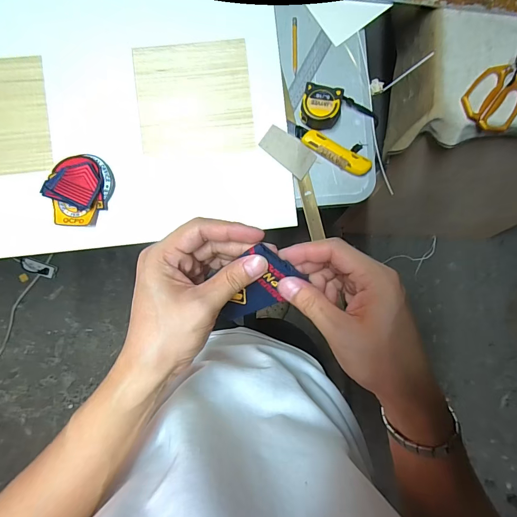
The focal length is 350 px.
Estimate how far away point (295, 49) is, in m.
0.620
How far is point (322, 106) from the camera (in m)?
0.576
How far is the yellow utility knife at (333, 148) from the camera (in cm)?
61.4
